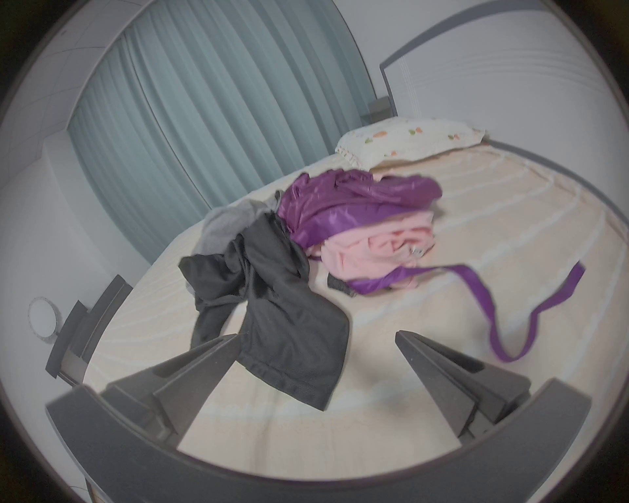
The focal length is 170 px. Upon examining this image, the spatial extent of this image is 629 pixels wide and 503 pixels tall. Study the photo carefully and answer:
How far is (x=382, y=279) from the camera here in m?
0.174

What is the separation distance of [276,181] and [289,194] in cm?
82.3

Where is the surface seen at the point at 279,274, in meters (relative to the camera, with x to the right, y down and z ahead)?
(-0.043, 0.028, 0.210)

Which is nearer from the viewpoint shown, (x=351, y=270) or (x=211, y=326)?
(x=351, y=270)

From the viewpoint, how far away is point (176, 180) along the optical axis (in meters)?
1.267

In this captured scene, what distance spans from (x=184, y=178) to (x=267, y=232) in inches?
64.99

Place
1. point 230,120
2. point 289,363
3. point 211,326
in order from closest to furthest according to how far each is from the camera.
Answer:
point 289,363
point 211,326
point 230,120

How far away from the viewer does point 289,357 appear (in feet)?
0.520

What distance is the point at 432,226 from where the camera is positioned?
8.57 inches

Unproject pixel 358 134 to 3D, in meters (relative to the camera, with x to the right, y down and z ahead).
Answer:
(0.199, -0.519, 0.647)

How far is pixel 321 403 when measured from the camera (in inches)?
4.69

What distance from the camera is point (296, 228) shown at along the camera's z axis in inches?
10.13

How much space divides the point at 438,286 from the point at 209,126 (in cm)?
167.4

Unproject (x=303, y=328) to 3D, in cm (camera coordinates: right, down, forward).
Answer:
(-1.1, 8.4, 17.6)

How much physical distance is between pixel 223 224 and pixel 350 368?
14.00 inches

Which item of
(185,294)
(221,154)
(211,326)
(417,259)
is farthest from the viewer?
(221,154)

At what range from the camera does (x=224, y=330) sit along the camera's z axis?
0.235 metres

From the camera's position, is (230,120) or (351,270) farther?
(230,120)

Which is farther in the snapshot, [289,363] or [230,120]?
[230,120]

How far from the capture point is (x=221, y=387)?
16.2cm

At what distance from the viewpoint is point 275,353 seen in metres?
0.167

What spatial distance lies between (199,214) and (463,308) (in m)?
1.949

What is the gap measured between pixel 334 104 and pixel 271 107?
480mm
